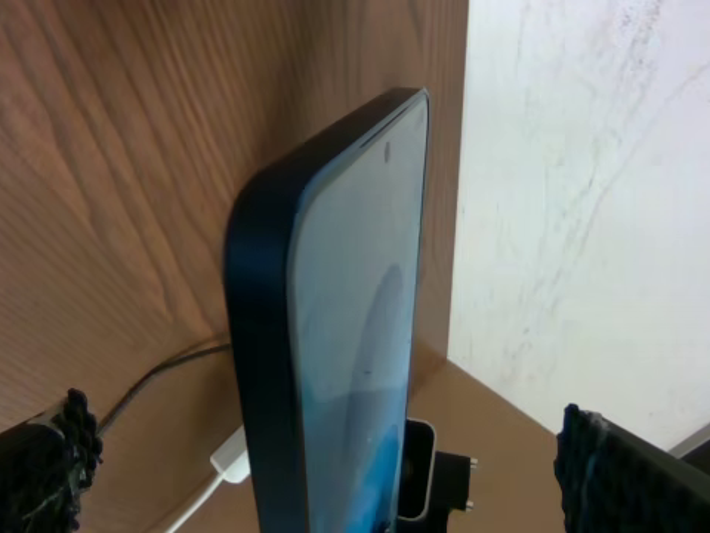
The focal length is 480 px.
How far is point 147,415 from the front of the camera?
14.91 inches

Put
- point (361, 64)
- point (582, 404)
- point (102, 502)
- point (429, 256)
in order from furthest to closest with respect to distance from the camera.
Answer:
point (582, 404) → point (429, 256) → point (102, 502) → point (361, 64)

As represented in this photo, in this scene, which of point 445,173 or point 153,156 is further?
point 445,173

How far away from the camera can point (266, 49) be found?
0.935ft

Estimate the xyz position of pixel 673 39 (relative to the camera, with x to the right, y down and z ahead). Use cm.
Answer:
(21.2, -15.1, 32.7)

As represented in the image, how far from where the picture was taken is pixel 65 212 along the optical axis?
244 mm

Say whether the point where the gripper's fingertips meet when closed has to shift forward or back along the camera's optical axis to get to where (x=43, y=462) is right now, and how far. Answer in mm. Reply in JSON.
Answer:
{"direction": "back", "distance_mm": 20}

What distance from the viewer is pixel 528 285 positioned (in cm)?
63.6

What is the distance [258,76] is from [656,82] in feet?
0.93

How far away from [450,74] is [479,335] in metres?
0.49

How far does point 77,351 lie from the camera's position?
29.6 cm

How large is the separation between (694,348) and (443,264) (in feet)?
1.01

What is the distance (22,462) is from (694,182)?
457 mm

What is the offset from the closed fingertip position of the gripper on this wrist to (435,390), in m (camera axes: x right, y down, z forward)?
(0.160, 0.206, 0.845)

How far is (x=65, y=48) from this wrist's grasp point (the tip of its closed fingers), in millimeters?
212

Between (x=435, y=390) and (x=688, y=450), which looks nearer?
(x=688, y=450)

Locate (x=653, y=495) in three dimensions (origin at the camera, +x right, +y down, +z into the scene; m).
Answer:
(0.042, 0.033, 0.070)

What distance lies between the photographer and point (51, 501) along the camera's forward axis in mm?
78

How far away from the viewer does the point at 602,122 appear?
40.5 cm

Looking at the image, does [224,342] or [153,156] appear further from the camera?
[224,342]

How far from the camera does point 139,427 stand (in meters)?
0.38

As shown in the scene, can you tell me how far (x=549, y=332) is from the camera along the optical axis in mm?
673

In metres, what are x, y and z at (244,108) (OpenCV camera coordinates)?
(-0.069, -0.098, 0.296)

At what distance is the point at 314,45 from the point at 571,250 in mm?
369

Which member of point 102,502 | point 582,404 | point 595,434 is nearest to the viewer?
point 595,434

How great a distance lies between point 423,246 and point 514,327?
0.22m

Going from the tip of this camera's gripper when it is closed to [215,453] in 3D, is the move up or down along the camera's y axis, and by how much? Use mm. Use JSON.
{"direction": "down", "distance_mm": 159}
